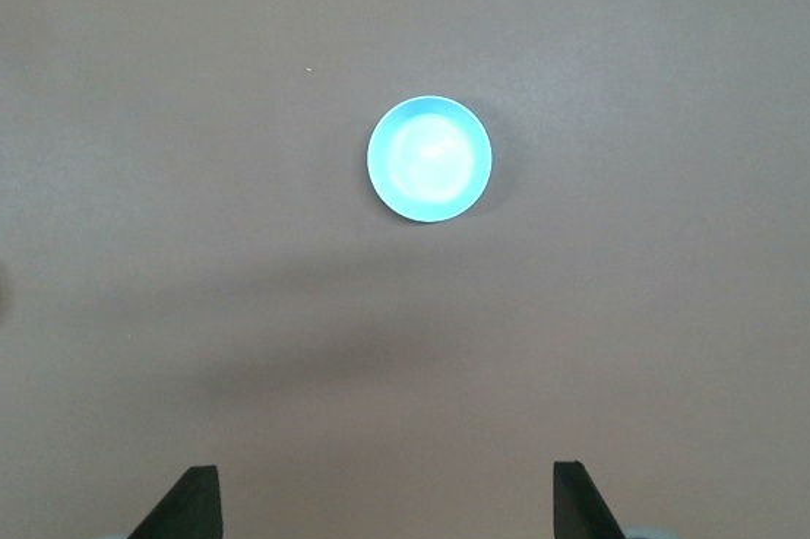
Prompt: Would the blue bowl go between two walls 7 cm apart?
Response: No

